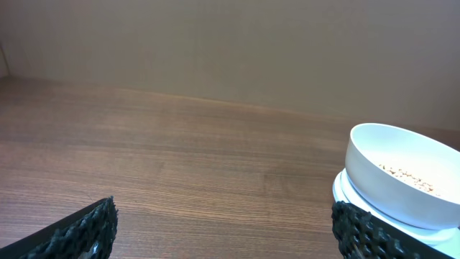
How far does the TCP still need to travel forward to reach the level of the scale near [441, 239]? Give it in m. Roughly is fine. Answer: It's 0.12 m.
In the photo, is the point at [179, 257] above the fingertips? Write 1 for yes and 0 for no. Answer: 0.
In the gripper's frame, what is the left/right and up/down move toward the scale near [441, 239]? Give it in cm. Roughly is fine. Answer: You'd move 25 cm right and 16 cm down.
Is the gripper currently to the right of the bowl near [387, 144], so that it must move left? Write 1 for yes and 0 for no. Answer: 0
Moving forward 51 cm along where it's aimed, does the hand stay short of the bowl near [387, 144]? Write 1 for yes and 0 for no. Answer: 0
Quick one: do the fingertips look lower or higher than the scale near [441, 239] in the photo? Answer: In the photo, the fingertips appear higher than the scale near [441, 239].
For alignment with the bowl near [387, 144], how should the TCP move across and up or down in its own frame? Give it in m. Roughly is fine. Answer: Shift 0.25 m right and 0.11 m down.
